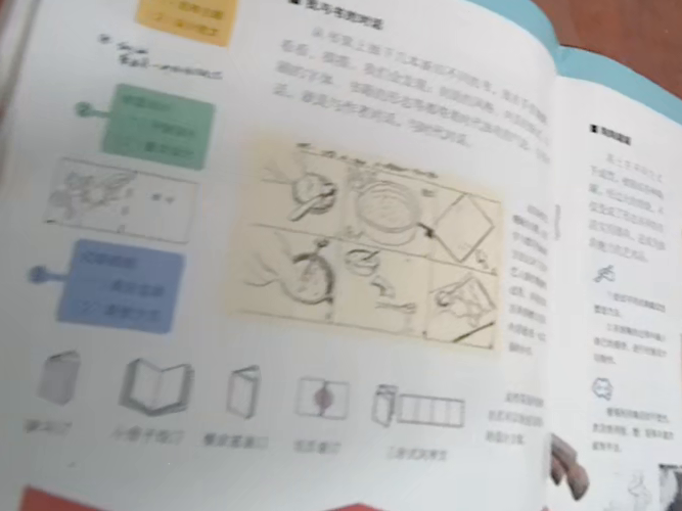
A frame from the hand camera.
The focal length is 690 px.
(1) Would the spot at pixel (18, 278) be farther from the viewpoint than the spot at pixel (676, 168)?
(A) No
(B) Yes
Solution: (A) No
(2) What's the depth to the spot at pixel (294, 306)?
(A) 0.202 m
(B) 0.382 m
Solution: (A) 0.202 m
(3) What's the depth to the spot at pixel (652, 111)?
(A) 0.277 m
(B) 0.129 m
Solution: (A) 0.277 m
(4) Please tell me the depth of the spot at pixel (645, 507) as seen from the camera.
(A) 0.243 m
(B) 0.481 m
(C) 0.172 m
(D) 0.342 m
Solution: (A) 0.243 m
(5) depth of the spot at pixel (475, 12)
(A) 0.829 m
(B) 0.240 m
(C) 0.446 m
Solution: (B) 0.240 m
